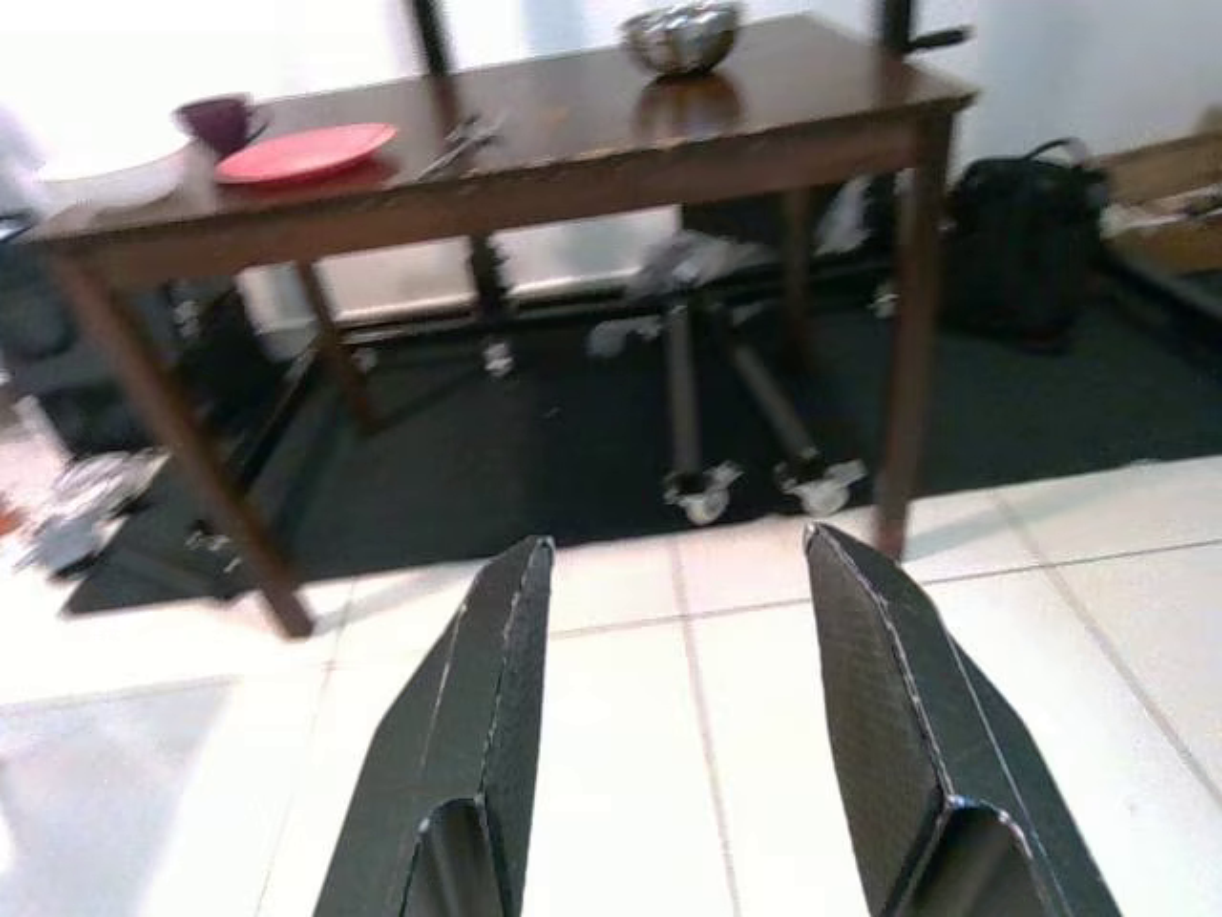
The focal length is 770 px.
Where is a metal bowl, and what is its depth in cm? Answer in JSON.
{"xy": [682, 35], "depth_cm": 93.8}
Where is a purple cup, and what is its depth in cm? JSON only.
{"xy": [222, 119], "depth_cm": 92.0}
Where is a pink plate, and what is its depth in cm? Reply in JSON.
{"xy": [308, 153], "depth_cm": 86.4}
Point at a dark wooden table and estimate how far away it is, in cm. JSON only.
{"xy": [571, 165], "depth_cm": 74.1}
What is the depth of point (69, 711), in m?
1.069
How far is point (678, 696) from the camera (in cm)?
98.4
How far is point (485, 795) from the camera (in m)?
0.067
